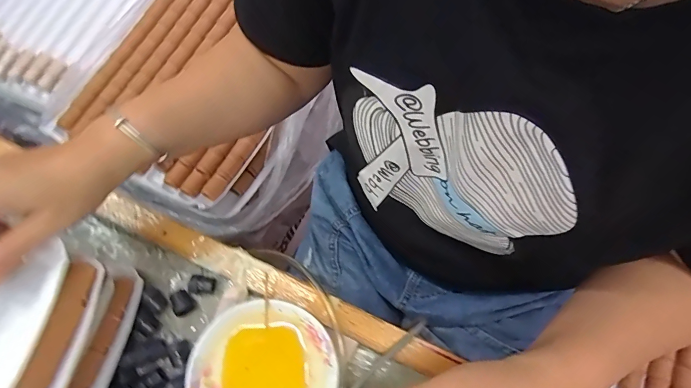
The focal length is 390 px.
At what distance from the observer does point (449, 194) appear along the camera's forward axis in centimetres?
29.1

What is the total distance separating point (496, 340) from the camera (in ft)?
1.446

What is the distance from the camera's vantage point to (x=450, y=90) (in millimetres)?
232

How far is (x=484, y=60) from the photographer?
20.6 centimetres

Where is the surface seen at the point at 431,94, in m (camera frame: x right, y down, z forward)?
(0.053, -0.061, 0.243)

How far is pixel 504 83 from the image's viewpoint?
20.5 centimetres

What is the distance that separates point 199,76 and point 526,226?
0.305 metres

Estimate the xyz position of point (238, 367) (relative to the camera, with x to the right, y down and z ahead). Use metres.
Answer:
(-0.099, 0.162, 0.353)

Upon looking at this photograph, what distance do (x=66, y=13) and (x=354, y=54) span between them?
77.4 cm

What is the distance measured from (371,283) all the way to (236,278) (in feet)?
0.553

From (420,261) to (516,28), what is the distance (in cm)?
36.6

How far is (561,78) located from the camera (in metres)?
0.191

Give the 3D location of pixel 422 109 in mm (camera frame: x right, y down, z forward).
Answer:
(50, -55, 256)

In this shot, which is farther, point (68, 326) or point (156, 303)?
point (156, 303)

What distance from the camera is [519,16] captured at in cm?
18.6

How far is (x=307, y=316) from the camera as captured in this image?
0.364 meters

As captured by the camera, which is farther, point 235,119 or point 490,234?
point 235,119

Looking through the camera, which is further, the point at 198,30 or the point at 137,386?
the point at 198,30

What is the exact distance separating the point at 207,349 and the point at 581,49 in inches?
14.30

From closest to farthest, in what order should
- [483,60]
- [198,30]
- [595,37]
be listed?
[595,37]
[483,60]
[198,30]

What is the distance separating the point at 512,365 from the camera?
0.264 meters

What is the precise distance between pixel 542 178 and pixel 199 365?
32.6 cm

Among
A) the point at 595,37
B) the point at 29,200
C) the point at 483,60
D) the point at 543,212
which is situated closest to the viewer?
the point at 595,37
